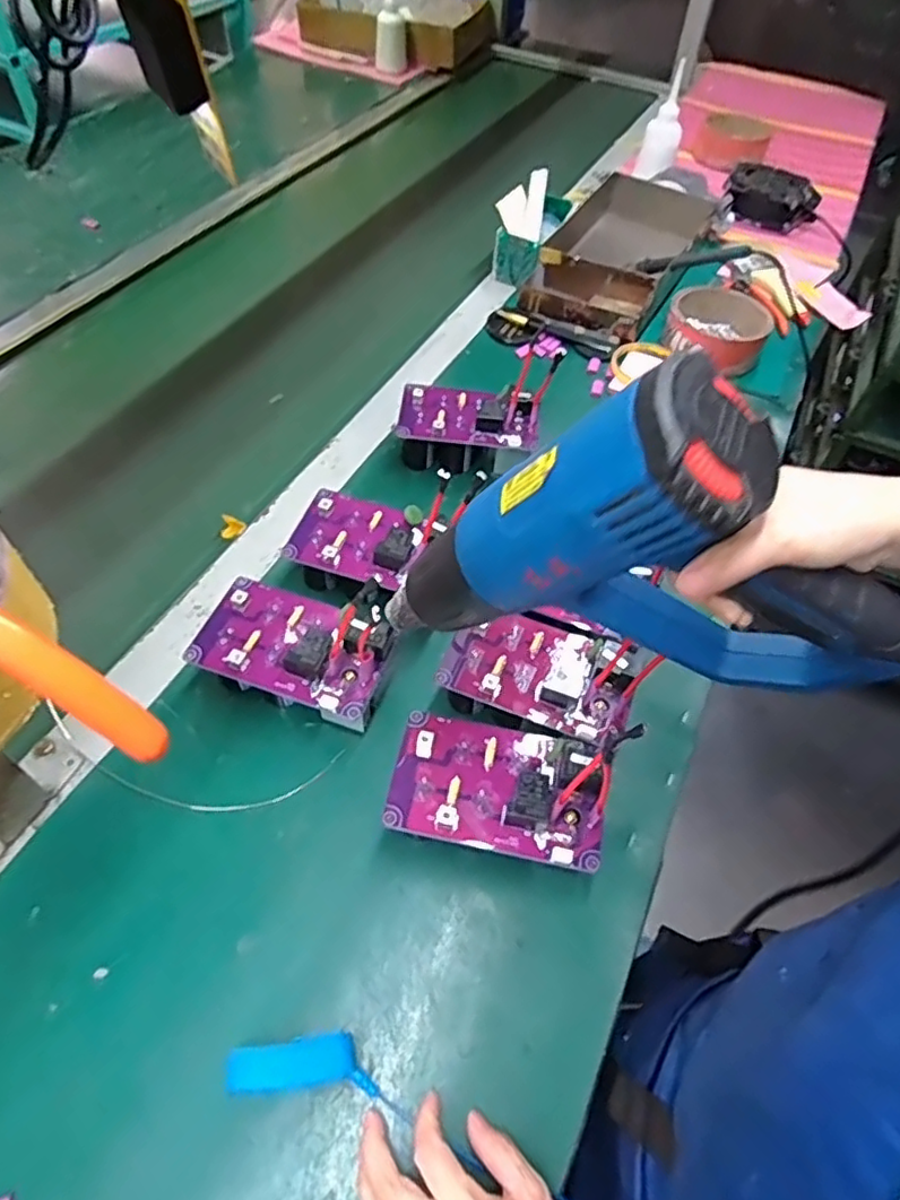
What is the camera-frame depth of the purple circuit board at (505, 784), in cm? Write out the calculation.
Edges: (392, 772), (604, 818)
Real span across the line of sight ~ 14.1 cm
Span in pixels = sqrt((604 - 392)**2 + (818 - 772)**2) = 217 px
Focal length ~ 680 px
Distance from the camera = focal length * real span / span in pixels = 680 * 14.1 / 217 = 44.2 cm
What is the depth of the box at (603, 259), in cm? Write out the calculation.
Edges: (518, 307), (711, 203)
Real span across the line of sight ~ 30.4 cm
Span in pixels = sqrt((711 - 518)**2 + (307 - 203)**2) = 219 px
Distance from the camera = focal length * real span / span in pixels = 680 * 30.4 / 219 = 94.4 cm
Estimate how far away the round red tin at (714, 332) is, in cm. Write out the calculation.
Edges: (671, 303), (763, 349)
Real span across the line of sight ~ 12.9 cm
Span in pixels = sqrt((763 - 671)**2 + (349 - 303)**2) = 103 px
Distance from the camera = focal length * real span / span in pixels = 680 * 12.9 / 103 = 85.2 cm
